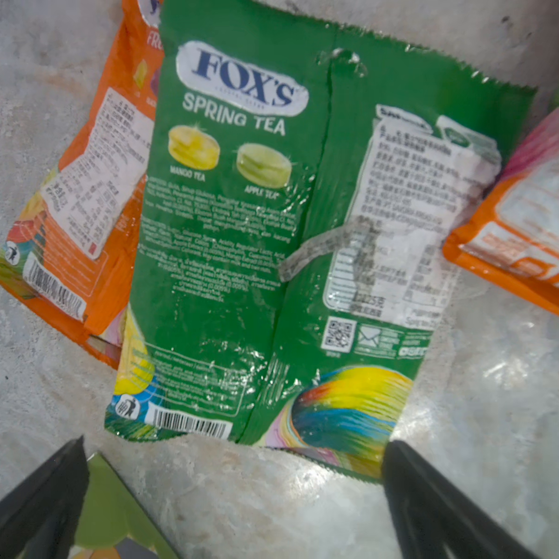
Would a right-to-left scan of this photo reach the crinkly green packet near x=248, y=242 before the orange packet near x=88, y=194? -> yes
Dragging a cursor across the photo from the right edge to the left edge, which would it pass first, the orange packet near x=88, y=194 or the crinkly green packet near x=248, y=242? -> the crinkly green packet
